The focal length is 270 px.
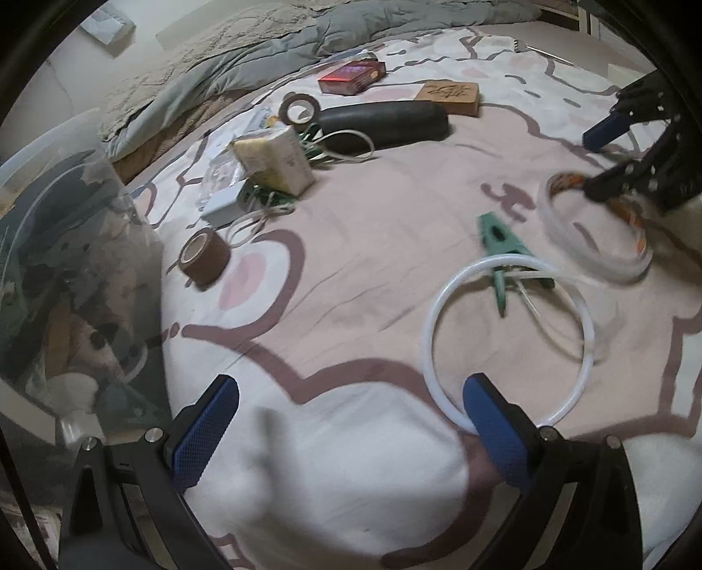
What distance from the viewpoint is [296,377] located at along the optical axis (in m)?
0.132

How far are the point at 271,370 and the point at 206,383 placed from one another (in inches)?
2.10

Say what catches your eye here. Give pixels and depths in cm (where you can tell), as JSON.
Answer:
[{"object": "wooden block", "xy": [447, 96], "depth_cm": 19.6}, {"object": "white ring", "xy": [428, 332]}, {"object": "grey blanket", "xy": [306, 34]}, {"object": "black cylinder", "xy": [381, 122], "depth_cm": 18.3}, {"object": "green clip", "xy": [500, 250], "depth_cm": 11.8}, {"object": "red box", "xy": [351, 76], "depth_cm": 25.8}]

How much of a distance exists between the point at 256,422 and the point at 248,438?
0.44 inches

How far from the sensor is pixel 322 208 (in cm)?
18.3

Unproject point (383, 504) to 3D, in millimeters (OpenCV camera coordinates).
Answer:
(15, 87, 91)

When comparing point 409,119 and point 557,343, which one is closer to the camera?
point 557,343

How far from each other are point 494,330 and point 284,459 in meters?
0.117

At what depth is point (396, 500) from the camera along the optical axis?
0.295 ft

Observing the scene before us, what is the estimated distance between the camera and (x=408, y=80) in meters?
0.261

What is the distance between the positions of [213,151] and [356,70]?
23.1 centimetres

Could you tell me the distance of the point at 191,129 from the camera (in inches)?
20.13

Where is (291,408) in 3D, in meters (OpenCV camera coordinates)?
(-0.029, 0.054, 0.125)

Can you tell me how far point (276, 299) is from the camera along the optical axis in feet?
0.522

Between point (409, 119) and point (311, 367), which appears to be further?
point (409, 119)

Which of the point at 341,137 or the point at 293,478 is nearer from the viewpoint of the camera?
the point at 293,478

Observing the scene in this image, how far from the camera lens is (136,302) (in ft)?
0.599

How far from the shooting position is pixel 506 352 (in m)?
0.102
